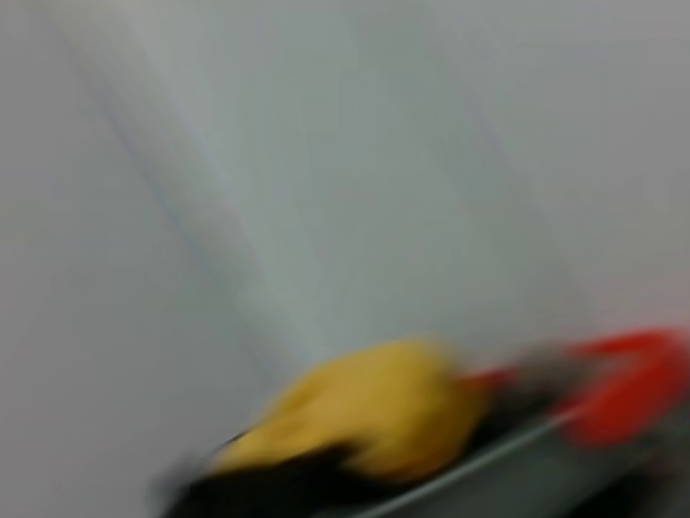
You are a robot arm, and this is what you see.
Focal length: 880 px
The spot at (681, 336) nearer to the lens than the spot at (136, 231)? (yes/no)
Yes.
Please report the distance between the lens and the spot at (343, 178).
That's 73 cm.
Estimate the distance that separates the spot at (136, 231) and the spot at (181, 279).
It comes to 6 cm.
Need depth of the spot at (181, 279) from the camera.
84 cm or so.
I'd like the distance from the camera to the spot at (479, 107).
58 cm.
